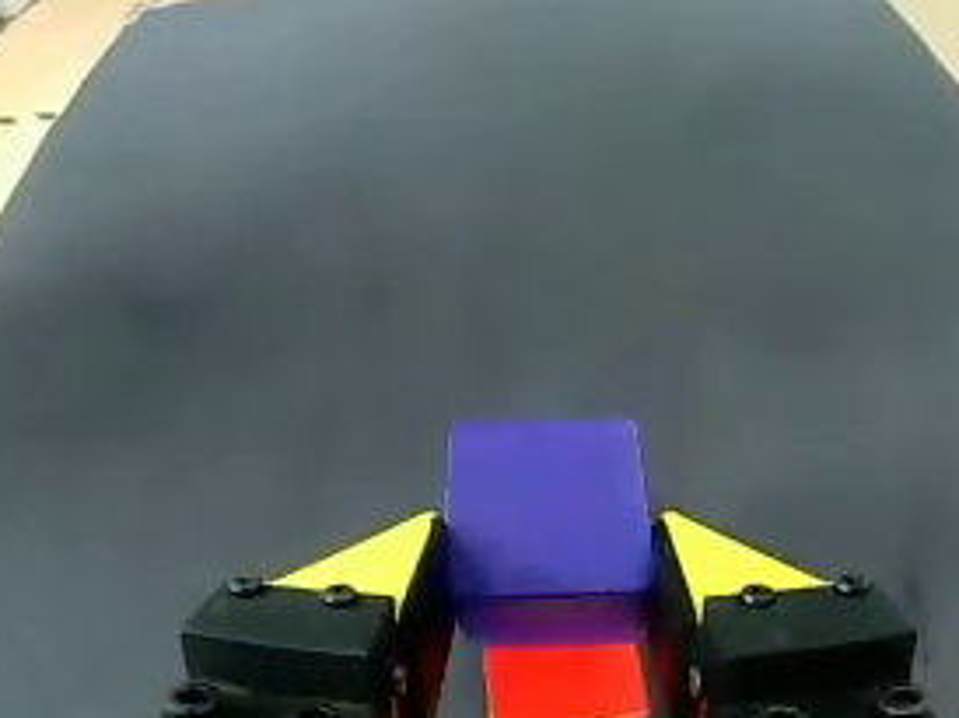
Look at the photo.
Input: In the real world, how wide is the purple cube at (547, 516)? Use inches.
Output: around 1.1 inches
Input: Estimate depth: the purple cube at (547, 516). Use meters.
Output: around 0.098 meters
